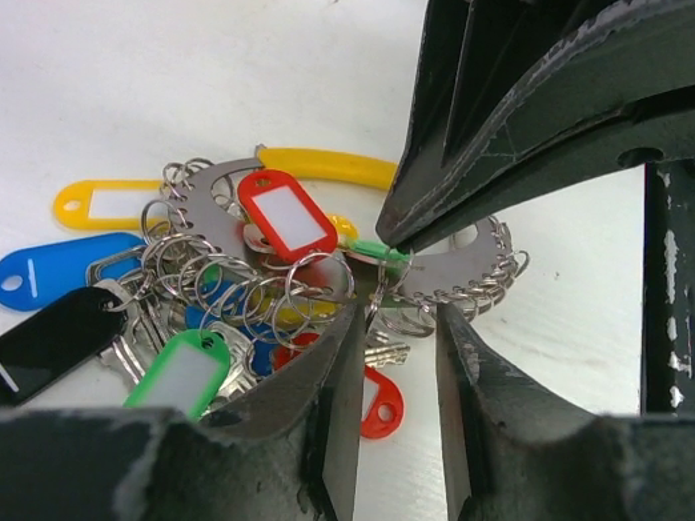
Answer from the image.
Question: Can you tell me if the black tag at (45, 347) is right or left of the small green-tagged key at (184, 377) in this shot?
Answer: Left

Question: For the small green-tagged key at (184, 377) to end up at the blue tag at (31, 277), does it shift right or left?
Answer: Left

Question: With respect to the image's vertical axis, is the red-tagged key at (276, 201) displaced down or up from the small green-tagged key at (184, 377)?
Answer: Up

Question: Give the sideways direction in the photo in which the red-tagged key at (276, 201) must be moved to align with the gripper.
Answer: Right

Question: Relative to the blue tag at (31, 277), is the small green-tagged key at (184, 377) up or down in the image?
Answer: Down

